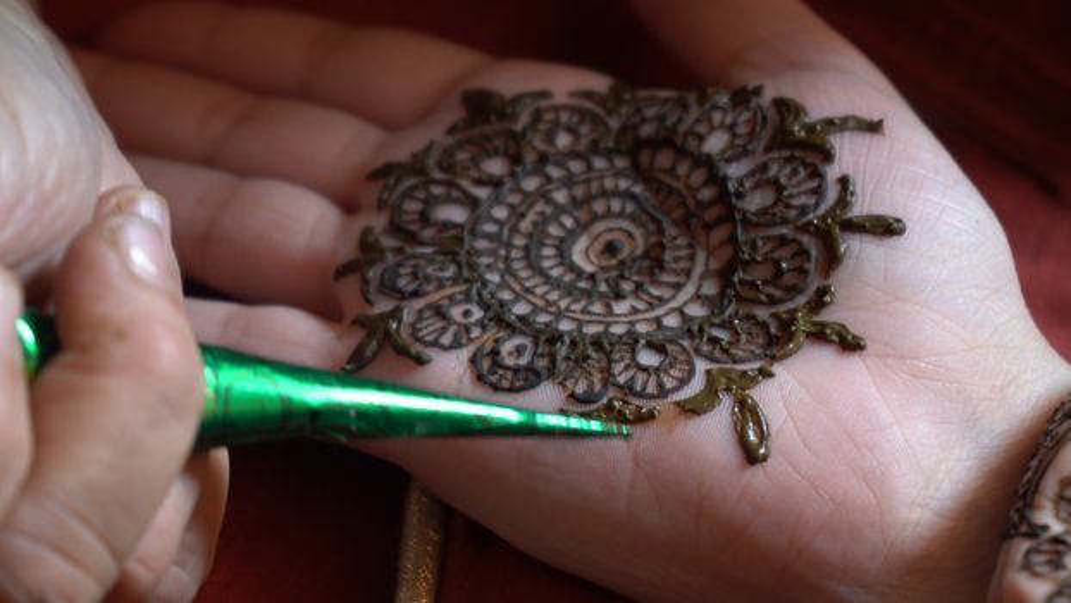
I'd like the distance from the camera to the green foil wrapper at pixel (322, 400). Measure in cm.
25.3
